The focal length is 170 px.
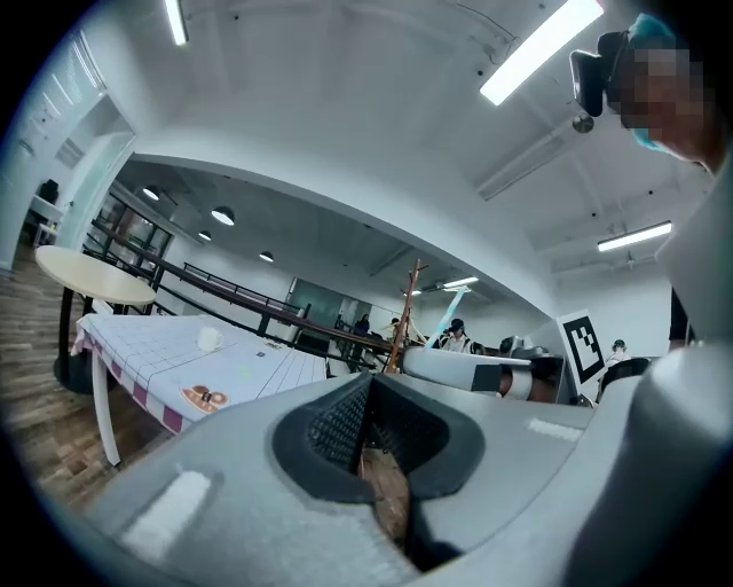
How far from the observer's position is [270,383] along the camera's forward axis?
1.948ft

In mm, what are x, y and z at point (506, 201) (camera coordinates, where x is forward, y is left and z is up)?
(2082, -2150, 1399)

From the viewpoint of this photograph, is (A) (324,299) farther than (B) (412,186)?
Yes

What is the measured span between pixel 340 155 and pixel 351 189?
0.532 metres

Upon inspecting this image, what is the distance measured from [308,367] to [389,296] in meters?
5.181

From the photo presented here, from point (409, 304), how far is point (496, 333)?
13.705 feet

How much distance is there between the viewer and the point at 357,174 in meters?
1.674

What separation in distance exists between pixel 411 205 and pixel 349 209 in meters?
0.708

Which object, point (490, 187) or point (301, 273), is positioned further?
point (301, 273)

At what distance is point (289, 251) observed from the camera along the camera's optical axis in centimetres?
573.6

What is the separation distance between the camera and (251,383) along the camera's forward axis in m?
0.527

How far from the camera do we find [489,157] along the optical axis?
1669 millimetres

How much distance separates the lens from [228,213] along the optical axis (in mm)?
2580

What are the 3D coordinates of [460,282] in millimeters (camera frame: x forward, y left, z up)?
(4110, -2368, 219)

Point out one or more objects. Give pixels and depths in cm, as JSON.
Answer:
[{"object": "cup", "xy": [210, 339], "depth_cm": 57.2}]

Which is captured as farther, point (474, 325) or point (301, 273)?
point (301, 273)

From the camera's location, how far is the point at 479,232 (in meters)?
2.056

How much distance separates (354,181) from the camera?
5.396 ft
